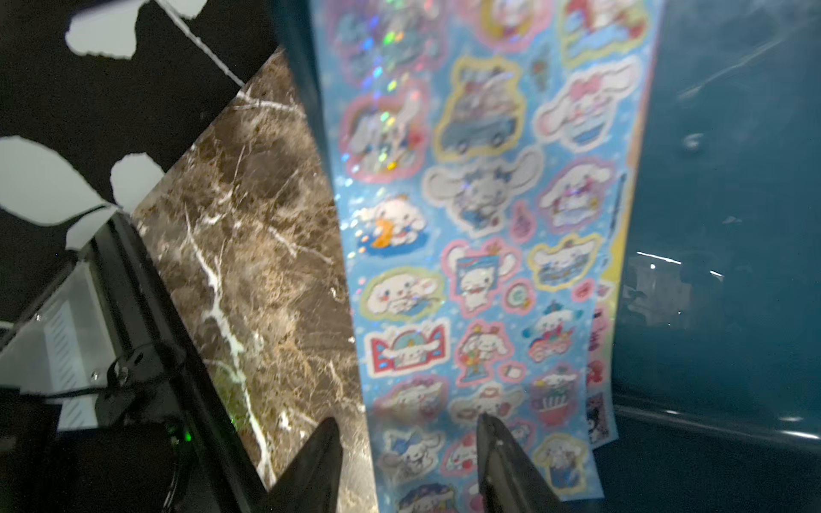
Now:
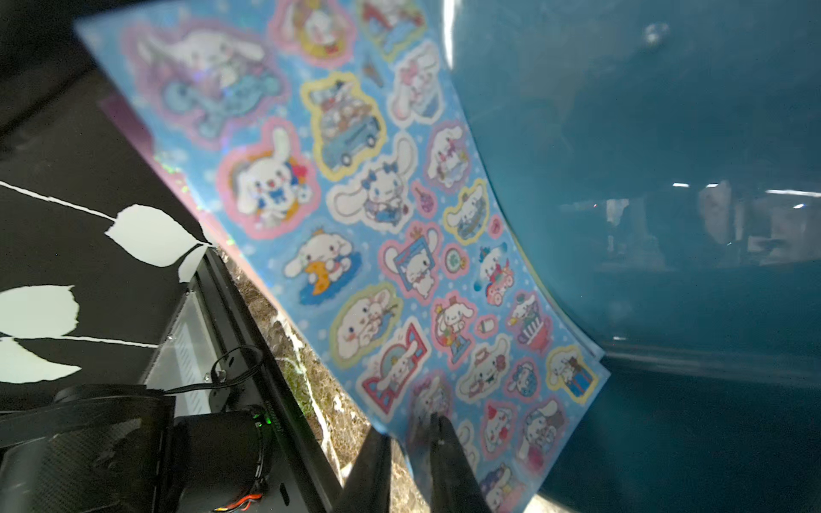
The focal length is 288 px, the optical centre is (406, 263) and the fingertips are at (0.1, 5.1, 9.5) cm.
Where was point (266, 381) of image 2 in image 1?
[186, 388]
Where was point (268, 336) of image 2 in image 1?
[196, 333]
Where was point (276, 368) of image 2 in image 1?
[203, 373]
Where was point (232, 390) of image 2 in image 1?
[138, 396]
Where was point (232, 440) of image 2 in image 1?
[139, 459]
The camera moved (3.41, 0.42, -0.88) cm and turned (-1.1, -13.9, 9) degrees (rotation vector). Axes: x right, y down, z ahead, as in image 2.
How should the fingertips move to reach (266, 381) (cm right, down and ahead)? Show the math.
Match in image 1: (186, 388)
Lens distortion: small
With the camera's turn undone = (186, 388) rotated by (1.1, 13.9, -9) degrees = (300, 390)
Shift in x = 300 - 266 = 34 px
Pixels from centre = 300 - 406 = -106 px
Depth = (focal length * move right - pixels from centre * move ahead) / shift = (288 * 3.41 - (-106) * (-0.88)) / 34 = (982.08 - 93.28) / 34 = 888.8 / 34 = 26.1 cm
Right of the camera ≈ -12.7 cm
Down from the camera ≈ 10.0 cm
From the fingertips = (right, down, depth) - fingertips = (-12.7, 10.0, 26.1) - (0.1, 5.1, 9.5) = (-12.8, 4.9, 16.6) cm
Is that point where the fingertips would close? no
